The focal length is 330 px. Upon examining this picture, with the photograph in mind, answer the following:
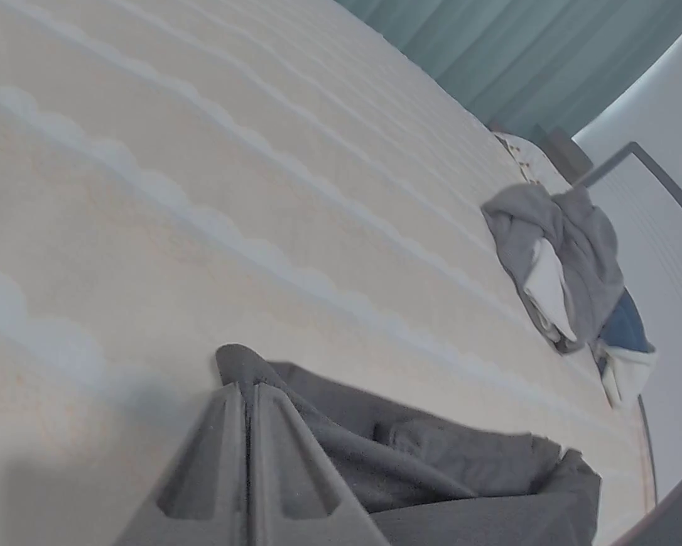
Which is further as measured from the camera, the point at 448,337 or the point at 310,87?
the point at 310,87

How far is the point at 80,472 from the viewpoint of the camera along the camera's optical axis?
65 millimetres

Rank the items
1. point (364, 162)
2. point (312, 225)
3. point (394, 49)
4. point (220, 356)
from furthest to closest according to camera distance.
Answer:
point (394, 49), point (364, 162), point (312, 225), point (220, 356)

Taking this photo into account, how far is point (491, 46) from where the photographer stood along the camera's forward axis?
1.19 m

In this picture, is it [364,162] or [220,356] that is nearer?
[220,356]

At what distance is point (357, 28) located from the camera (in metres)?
0.69

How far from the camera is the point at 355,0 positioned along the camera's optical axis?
1076 mm

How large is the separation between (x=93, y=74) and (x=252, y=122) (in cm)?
10.3

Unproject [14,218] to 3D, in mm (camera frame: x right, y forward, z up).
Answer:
(-110, 74, 16)

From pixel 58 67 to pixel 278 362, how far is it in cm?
18.5

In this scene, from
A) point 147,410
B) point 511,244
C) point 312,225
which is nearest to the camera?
point 147,410

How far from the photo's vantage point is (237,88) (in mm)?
199

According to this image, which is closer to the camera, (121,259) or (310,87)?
(121,259)

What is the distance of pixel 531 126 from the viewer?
1.49 meters

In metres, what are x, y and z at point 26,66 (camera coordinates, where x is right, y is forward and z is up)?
(-0.151, 0.090, 0.102)

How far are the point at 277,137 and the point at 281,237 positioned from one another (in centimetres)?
8.4

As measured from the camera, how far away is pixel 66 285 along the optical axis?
0.267 feet

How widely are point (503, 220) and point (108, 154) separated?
0.45 meters

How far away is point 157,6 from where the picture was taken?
188 millimetres

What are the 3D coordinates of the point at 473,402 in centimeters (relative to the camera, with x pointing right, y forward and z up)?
(9.0, 21.2, -8.5)

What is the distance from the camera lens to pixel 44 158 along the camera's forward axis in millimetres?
88

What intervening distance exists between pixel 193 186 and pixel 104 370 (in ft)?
0.30

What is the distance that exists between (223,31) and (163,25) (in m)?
0.07
